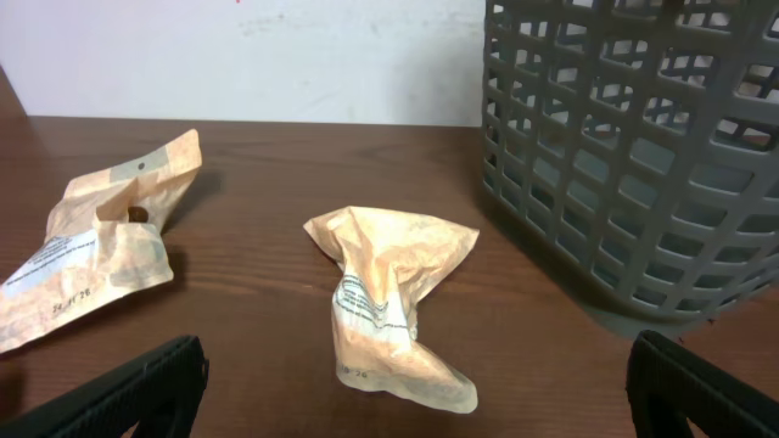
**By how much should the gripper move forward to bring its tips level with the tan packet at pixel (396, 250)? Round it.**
Approximately 19cm.

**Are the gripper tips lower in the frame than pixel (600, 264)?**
Yes.

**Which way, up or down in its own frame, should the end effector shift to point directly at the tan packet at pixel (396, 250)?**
Down.

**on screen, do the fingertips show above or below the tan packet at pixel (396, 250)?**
Below.

